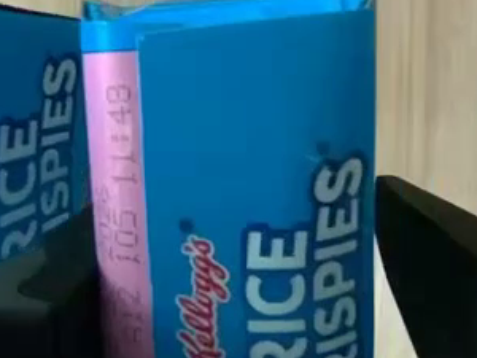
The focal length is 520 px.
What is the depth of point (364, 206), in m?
0.068
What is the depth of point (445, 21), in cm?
30.4
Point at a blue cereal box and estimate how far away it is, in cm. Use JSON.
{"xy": [229, 75], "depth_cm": 6.1}
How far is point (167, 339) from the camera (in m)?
0.066
